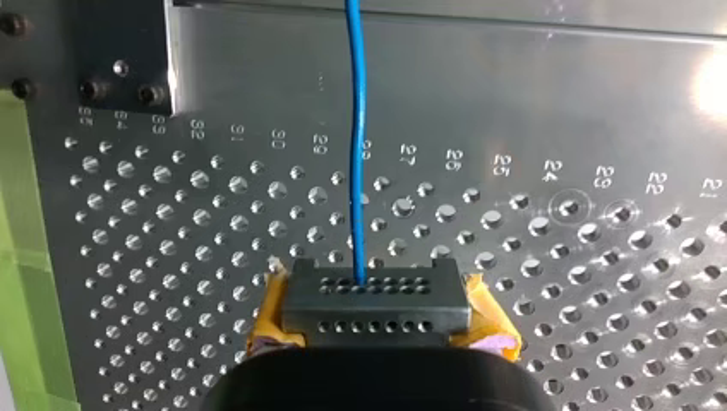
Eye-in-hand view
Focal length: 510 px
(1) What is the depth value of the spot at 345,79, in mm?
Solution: 219 millimetres
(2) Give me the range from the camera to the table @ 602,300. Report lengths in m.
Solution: 0.228 metres
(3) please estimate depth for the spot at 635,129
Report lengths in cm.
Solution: 20.2 centimetres
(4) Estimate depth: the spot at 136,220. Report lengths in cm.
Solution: 26.8 centimetres
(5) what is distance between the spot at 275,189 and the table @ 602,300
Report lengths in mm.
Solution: 156 millimetres
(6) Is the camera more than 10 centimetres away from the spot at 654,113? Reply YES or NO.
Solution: YES
